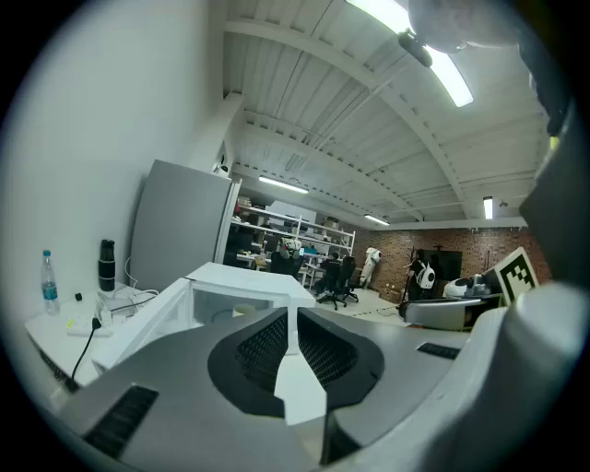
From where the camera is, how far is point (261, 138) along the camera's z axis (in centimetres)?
192.5

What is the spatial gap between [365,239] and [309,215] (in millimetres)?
2374

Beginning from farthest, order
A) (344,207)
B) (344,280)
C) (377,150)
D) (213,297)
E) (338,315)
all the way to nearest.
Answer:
1. (344,207)
2. (344,280)
3. (377,150)
4. (213,297)
5. (338,315)

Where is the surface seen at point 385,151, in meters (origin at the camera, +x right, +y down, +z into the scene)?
(1.431, -1.325, 1.748)

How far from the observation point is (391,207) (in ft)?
11.868

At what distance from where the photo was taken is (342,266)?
2.889 metres

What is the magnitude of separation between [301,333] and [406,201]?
425.6cm

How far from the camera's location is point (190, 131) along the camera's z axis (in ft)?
2.841

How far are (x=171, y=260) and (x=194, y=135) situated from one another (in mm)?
1146

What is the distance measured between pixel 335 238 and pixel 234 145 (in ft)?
12.179

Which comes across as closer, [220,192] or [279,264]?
[220,192]

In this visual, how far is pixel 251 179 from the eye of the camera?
3526 mm

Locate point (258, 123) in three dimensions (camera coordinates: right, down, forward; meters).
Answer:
(-0.557, -1.772, 1.788)

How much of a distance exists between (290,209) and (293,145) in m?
2.254

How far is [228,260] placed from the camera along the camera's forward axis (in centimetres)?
222.3

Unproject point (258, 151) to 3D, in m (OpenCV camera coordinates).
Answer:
(-0.728, -1.729, 2.540)

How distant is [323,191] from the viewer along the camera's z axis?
12.670 ft

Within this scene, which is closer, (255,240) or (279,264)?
(279,264)

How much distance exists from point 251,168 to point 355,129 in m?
2.634

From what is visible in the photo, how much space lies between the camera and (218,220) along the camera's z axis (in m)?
0.731

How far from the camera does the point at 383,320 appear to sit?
2310 mm

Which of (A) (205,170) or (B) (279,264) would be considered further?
(B) (279,264)

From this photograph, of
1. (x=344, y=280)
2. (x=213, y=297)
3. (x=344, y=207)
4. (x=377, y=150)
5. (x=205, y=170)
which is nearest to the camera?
(x=213, y=297)
